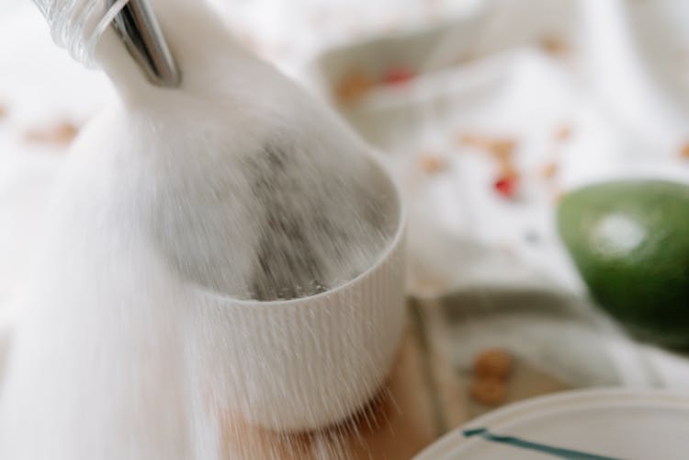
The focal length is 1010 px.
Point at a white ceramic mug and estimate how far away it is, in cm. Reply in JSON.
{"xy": [310, 346], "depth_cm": 33.4}
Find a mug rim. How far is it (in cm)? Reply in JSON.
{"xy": [344, 286], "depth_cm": 32.9}
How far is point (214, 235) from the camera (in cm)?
32.3
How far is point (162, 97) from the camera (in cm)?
33.0
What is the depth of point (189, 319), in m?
0.331
